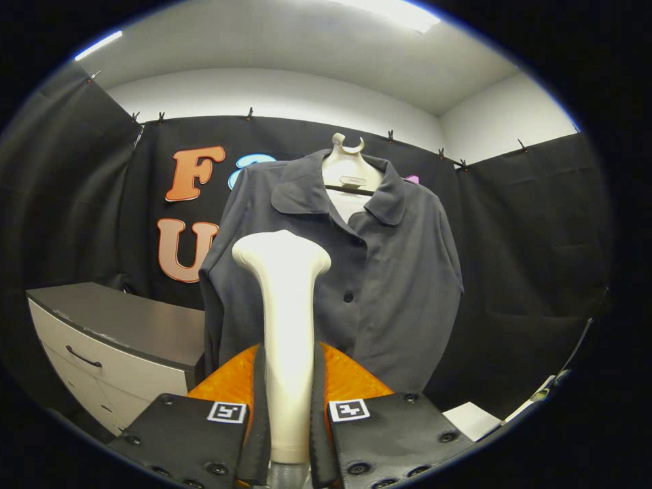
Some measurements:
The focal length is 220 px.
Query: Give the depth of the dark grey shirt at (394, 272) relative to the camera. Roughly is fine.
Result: It's 34 centimeters away.
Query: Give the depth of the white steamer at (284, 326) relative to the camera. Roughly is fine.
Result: It's 12 centimeters away.
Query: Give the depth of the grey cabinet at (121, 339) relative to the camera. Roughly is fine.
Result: It's 21 centimeters away.
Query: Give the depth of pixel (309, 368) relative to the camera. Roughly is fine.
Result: It's 10 centimeters away.
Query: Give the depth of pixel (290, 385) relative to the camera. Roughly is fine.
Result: It's 9 centimeters away.
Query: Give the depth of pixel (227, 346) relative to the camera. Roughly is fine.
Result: It's 26 centimeters away.
